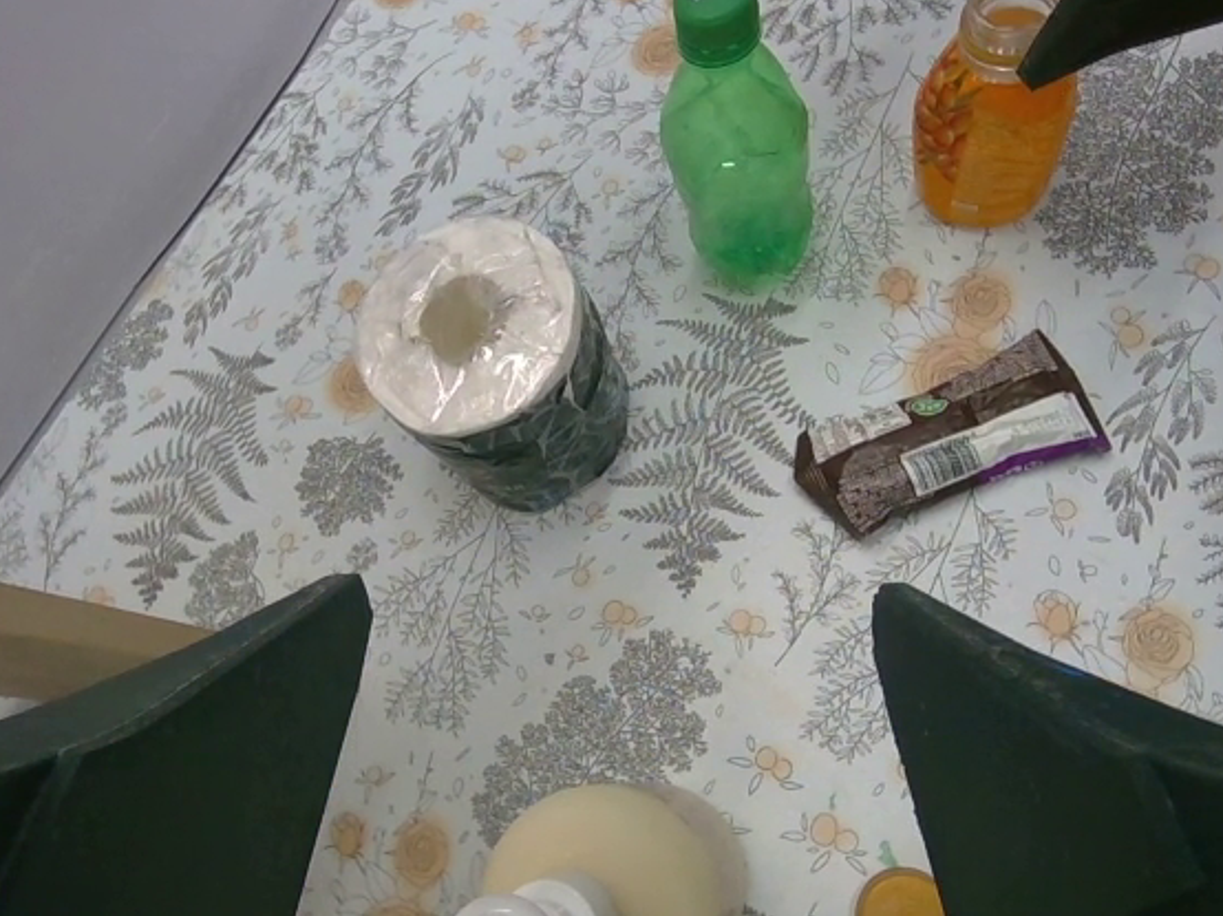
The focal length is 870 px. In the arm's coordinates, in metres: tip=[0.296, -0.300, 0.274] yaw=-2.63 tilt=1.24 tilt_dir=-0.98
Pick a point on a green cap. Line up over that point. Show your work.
Green cap: at (714, 3)
Spot straight below the gripper: (748, 733)
Offset right in the picture ≈ 0.015 m (measured in the arm's xy plane; from this camera angle, the point appears left of the landing spot)
Offset up in the picture ≈ 0.230 m
Picture right, in the arm's axes = (cos(yaw), sin(yaw)) = (cos(-2.63), sin(-2.63)) = (-0.872, -0.490)
Picture up, in the arm's axes = (-sin(yaw), cos(yaw)) = (0.490, -0.872)
Move = offset right * picture right + offset up * picture up = 0.015 * (-0.872, -0.490) + 0.230 * (0.490, -0.872) = (0.100, -0.208) m
Goal = tip + move = (0.296, -0.300) + (0.100, -0.208) = (0.396, -0.508) m
Length of the move = sqrt(0.100^2 + (-0.208)^2) = 0.231 m
Already lined up (within 0.02 m)? 0.231 >= 0.02, so no
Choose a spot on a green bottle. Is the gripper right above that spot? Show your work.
Green bottle: at (734, 111)
Spot straight below the gripper: (748, 733)
Offset right in the picture ≈ 0.016 m
Offset up in the picture ≈ 0.221 m
Picture right, in the arm's axes = (cos(yaw), sin(yaw)) = (cos(-2.63), sin(-2.63)) = (-0.872, -0.490)
Picture up, in the arm's axes = (-sin(yaw), cos(yaw)) = (0.490, -0.872)
Move = offset right * picture right + offset up * picture up = 0.016 * (-0.872, -0.490) + 0.221 * (0.490, -0.872) = (0.094, -0.201) m
Goal = tip + move = (0.296, -0.300) + (0.094, -0.201) = (0.390, -0.501) m
Length of the move = sqrt(0.094^2 + (-0.201)^2) = 0.222 m
Lined up (within 0.02 m)? 0.222 >= 0.02, so no
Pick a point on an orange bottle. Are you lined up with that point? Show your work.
Orange bottle: at (987, 135)
Spot straight below the gripper: (748, 733)
Offset right in the picture ≈ 0.120 m
Offset up in the picture ≈ 0.239 m
Picture right, in the arm's axes = (cos(yaw), sin(yaw)) = (cos(-2.63), sin(-2.63)) = (-0.872, -0.490)
Picture up, in the arm's axes = (-sin(yaw), cos(yaw)) = (0.490, -0.872)
Move = offset right * picture right + offset up * picture up = 0.120 * (-0.872, -0.490) + 0.239 * (0.490, -0.872) = (0.012, -0.267) m
Goal = tip + move = (0.296, -0.300) + (0.012, -0.267) = (0.308, -0.567) m
Length of the move = sqrt(0.012^2 + (-0.267)^2) = 0.267 m
Lined up (within 0.02 m)? 0.267 >= 0.02, so no
